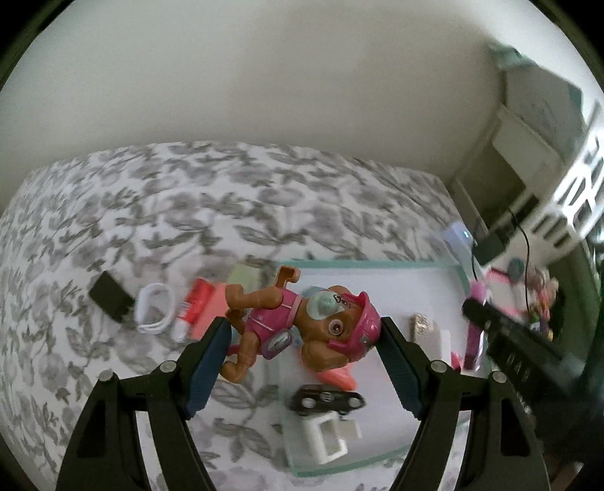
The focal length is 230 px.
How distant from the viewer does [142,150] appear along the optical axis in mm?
370

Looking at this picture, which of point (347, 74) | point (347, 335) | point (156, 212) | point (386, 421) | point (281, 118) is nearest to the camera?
point (347, 335)

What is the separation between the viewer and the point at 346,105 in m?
0.39

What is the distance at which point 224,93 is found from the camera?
354mm

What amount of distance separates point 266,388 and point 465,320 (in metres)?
0.30

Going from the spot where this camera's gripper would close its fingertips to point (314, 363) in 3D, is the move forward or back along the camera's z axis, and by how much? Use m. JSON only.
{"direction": "back", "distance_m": 0.034}

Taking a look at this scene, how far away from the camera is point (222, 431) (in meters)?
0.17

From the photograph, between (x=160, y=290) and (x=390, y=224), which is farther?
(x=390, y=224)

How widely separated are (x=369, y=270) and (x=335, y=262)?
0.05 meters

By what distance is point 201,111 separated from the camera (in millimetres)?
377

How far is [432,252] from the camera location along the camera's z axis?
34.7 cm

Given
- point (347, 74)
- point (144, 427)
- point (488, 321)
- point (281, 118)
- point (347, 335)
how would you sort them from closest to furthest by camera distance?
point (347, 335) → point (488, 321) → point (144, 427) → point (347, 74) → point (281, 118)

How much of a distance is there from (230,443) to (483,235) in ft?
2.01

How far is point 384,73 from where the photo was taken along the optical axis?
329 millimetres

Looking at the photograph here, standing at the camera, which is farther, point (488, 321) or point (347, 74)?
point (347, 74)

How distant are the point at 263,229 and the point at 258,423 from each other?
237 millimetres

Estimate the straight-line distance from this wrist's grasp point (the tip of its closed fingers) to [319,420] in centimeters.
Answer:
11.9

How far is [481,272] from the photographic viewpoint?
0.32 metres

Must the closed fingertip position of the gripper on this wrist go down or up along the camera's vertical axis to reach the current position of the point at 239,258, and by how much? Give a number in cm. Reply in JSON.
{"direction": "up", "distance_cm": 3.6}

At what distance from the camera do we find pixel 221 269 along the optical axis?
26.9 cm

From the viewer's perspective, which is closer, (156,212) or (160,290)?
(160,290)

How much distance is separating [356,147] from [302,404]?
1.648 feet

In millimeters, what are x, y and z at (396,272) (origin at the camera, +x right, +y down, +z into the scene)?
(131, 17, 300)

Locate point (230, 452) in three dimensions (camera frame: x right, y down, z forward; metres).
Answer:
(-0.070, 0.191, 0.163)

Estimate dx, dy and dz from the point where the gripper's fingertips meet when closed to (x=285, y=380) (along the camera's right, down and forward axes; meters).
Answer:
(-0.015, 0.089, 0.083)

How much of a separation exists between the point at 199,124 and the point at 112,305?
1.305 ft

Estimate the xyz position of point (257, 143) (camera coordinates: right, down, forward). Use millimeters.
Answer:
(-87, -234, 420)
